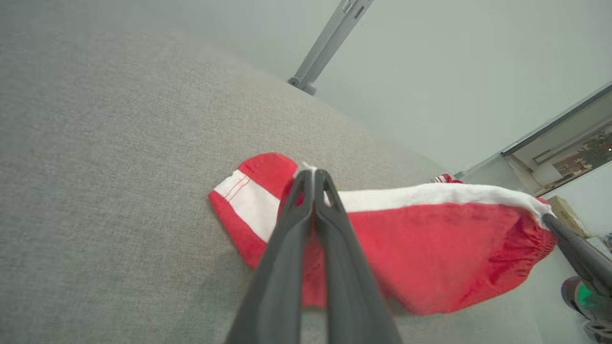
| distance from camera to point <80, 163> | 6 inches. |
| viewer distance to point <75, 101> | 7 inches. |
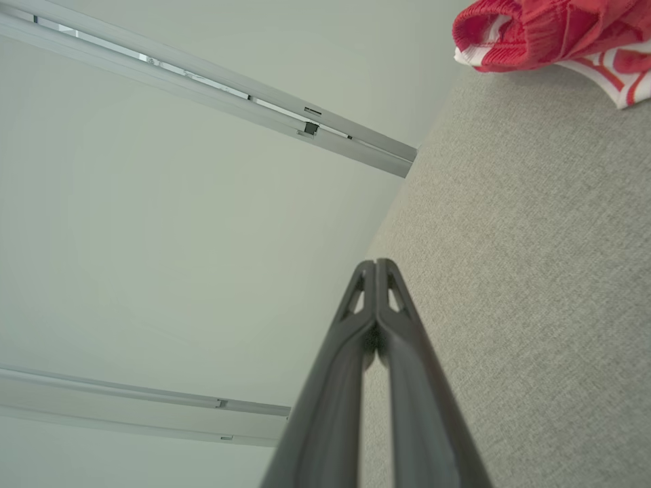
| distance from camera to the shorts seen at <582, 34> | 5 inches. |
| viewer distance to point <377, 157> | 29 inches. |
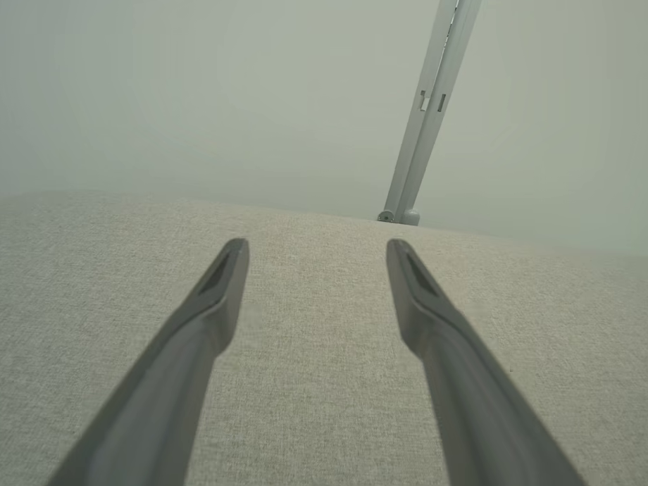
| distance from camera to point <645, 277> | 18 inches. |
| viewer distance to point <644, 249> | 36 inches. |
